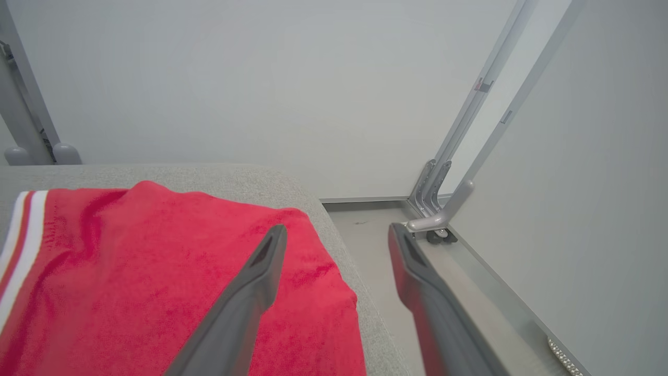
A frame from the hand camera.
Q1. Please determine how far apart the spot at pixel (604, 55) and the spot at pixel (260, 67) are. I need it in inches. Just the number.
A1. 24

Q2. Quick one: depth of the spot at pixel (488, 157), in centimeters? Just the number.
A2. 63

